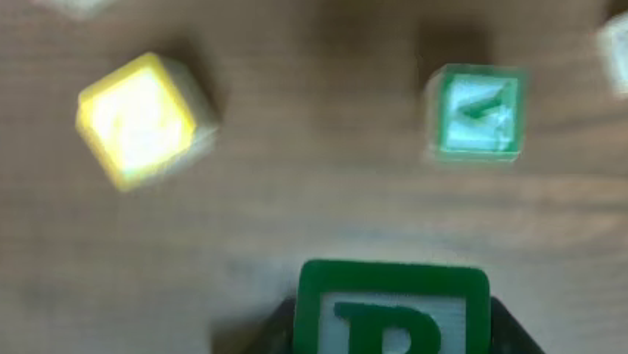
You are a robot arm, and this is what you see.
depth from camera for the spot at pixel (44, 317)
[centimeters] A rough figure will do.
Estimated at 21 cm.
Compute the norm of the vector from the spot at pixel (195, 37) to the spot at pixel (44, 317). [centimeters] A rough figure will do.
13 cm or so.
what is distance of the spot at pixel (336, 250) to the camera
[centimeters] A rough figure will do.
The spot at pixel (336, 250) sits about 20 cm away.
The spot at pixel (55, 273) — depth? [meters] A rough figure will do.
It's about 0.21 m away.
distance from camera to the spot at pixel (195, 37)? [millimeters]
Somewhere near 193 mm.
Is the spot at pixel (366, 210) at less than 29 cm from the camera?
yep
